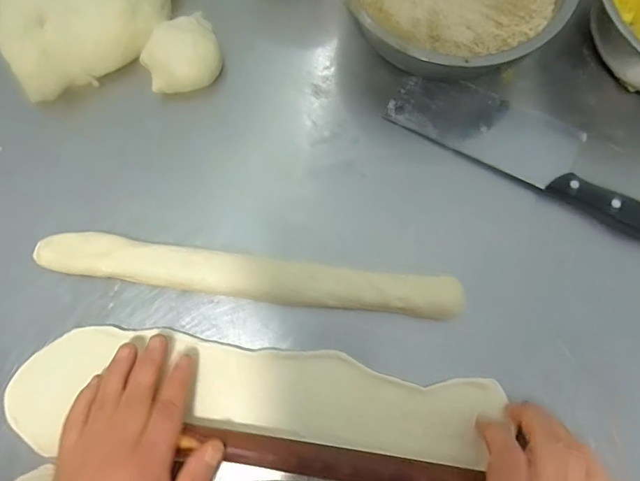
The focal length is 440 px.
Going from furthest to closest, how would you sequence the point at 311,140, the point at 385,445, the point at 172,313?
the point at 311,140, the point at 172,313, the point at 385,445

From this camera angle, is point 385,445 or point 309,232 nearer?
point 385,445

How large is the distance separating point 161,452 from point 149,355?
7.2cm

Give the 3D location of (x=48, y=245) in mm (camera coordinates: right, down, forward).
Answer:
(-234, 4, 384)

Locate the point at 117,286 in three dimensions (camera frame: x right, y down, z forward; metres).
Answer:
(-0.176, 0.040, 0.387)

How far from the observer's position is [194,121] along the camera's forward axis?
0.435m

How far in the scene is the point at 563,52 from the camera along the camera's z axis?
43.0 cm

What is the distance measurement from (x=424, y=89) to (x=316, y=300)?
0.227m

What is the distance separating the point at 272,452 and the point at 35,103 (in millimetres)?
390

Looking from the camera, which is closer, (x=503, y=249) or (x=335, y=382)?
(x=335, y=382)

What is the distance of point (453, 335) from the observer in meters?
0.394

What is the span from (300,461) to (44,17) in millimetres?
435

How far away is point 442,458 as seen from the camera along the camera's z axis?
0.341 meters

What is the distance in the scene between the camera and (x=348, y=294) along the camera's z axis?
35.9cm

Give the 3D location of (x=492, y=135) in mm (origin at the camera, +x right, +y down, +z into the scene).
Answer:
(159, -96, 409)

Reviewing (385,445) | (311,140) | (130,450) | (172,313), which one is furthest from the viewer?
(311,140)

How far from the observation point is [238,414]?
13.94 inches

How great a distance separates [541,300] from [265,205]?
0.263 m

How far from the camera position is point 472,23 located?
0.373 meters

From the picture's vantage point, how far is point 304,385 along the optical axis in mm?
355

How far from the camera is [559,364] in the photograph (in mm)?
381

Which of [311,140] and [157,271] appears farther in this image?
[311,140]

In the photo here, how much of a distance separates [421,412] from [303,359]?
0.336 feet
